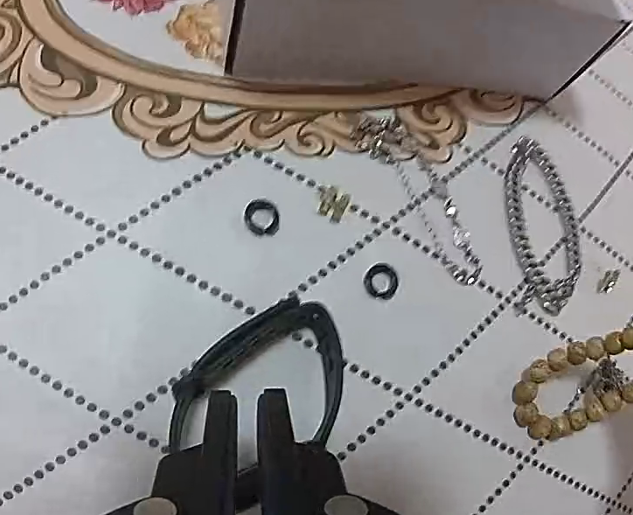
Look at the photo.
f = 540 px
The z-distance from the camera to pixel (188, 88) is 8.4in.
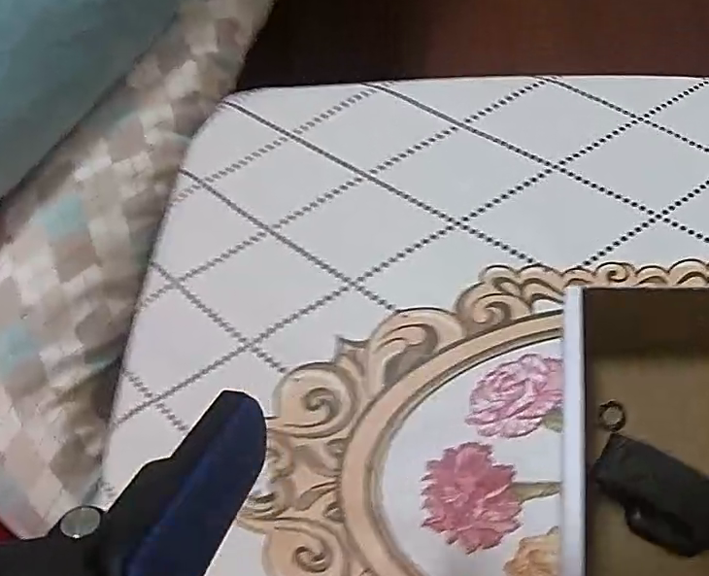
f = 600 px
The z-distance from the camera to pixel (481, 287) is 11.5in.
